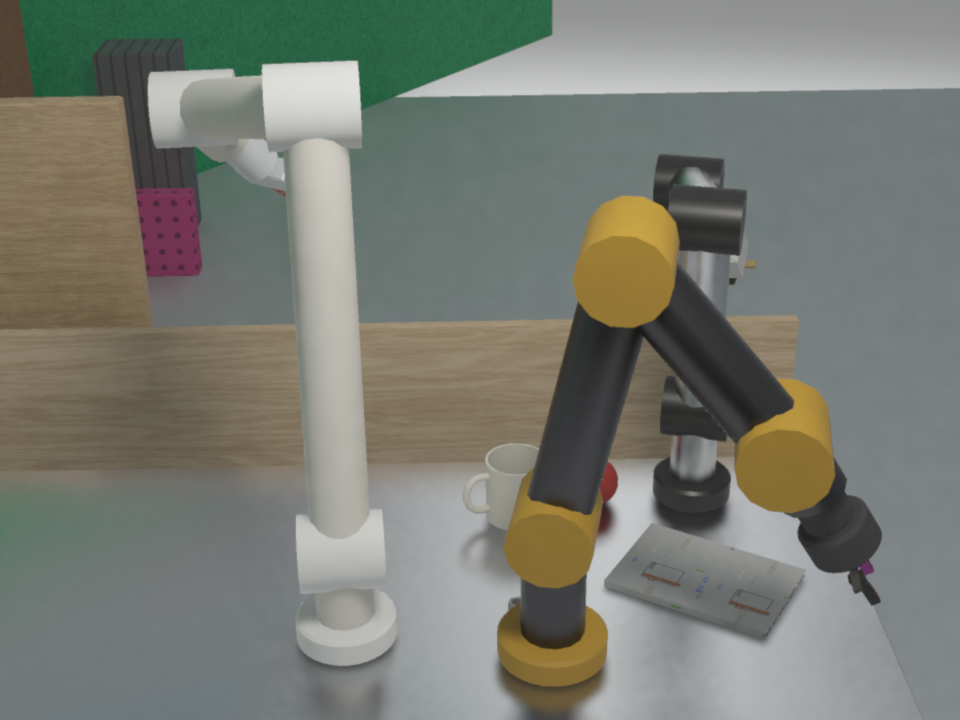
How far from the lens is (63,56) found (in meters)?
4.60

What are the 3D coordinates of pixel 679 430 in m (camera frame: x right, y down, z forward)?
(0.266, 0.094, 1.876)

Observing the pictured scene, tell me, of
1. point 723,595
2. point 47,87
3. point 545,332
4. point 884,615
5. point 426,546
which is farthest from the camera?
point 47,87

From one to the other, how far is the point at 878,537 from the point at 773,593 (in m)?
0.28

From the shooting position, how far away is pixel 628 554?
1.82 m

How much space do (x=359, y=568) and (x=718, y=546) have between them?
0.51 meters

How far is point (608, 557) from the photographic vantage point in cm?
182.8

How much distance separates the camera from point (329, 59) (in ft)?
18.56

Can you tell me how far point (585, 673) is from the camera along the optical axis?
1.61m

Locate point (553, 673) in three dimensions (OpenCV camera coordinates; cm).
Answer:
(8.3, 35.5, 159.4)

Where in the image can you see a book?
(706,580)

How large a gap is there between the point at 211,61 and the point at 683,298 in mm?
4064

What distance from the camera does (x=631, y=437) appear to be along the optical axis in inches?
87.64

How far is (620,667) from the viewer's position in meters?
1.64

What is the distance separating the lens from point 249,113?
60.53 inches

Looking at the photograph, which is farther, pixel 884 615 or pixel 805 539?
pixel 884 615

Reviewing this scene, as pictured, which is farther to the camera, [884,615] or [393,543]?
[884,615]

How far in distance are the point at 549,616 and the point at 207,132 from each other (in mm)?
690
